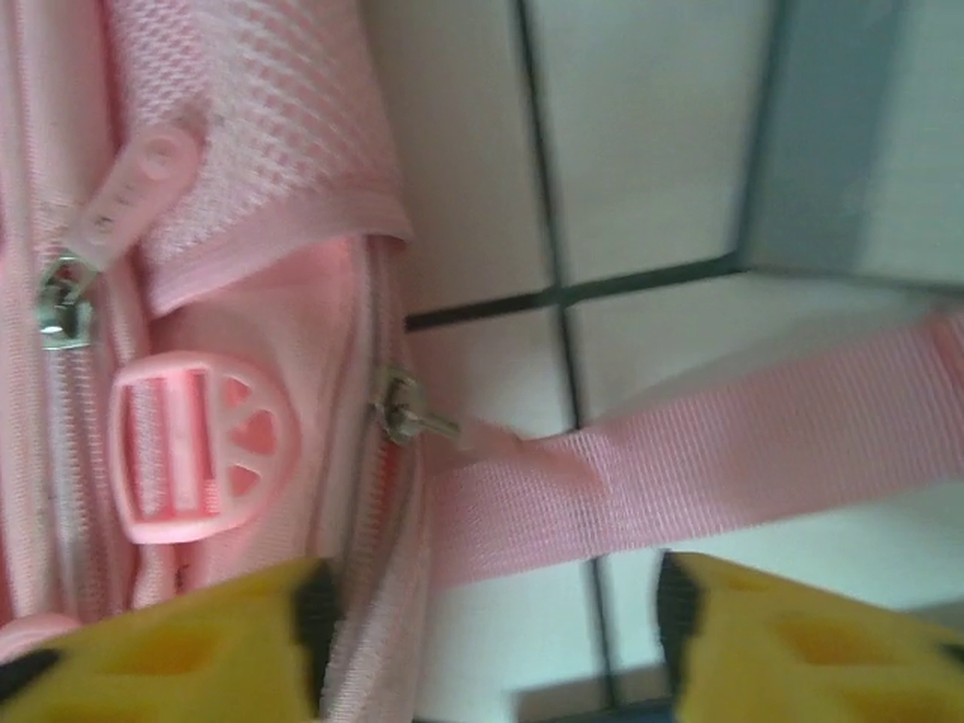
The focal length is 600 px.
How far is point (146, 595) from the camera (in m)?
0.111
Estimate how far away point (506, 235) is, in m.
0.131
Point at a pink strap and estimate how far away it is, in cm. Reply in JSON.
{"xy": [862, 422], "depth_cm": 10.2}
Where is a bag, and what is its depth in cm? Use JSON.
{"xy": [213, 399], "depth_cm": 10.7}
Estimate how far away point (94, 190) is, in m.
0.115
